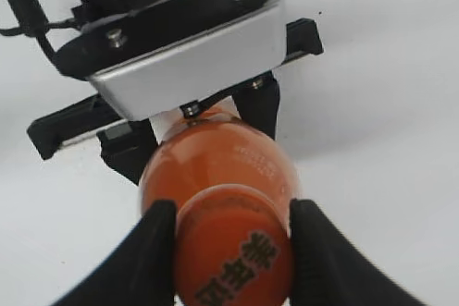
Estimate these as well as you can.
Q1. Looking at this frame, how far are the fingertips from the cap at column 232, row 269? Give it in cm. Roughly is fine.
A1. about 2 cm

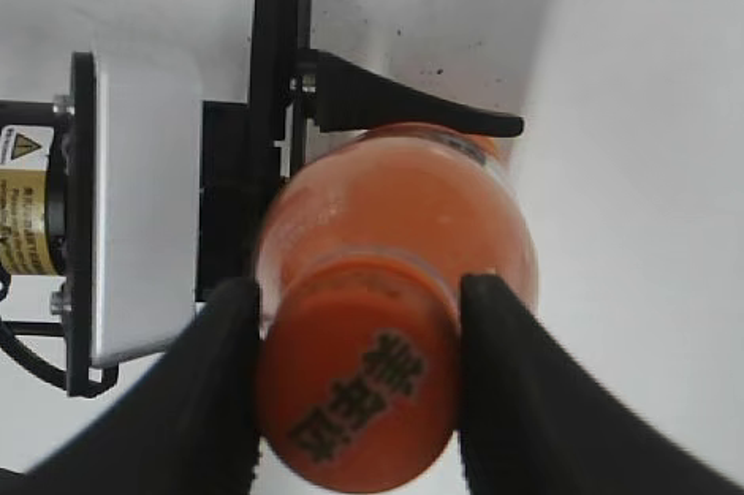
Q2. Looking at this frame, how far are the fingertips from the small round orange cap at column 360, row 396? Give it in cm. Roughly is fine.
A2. about 2 cm

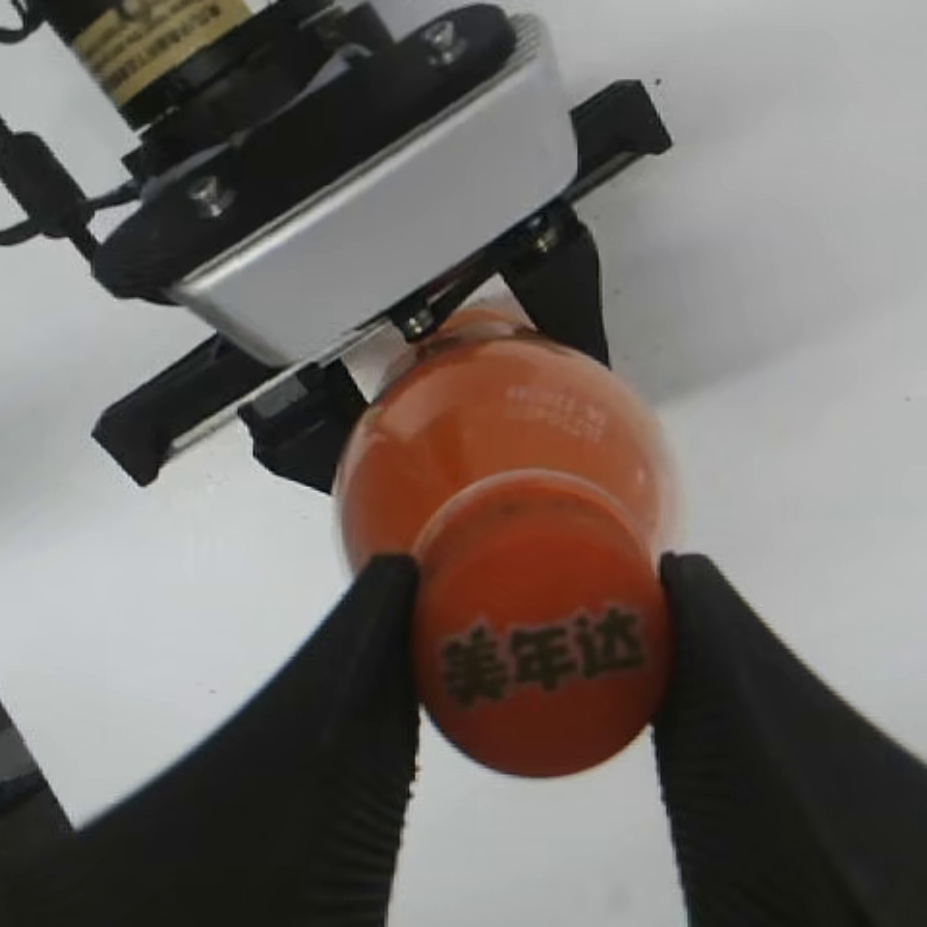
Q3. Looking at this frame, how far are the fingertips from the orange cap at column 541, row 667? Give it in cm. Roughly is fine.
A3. about 2 cm

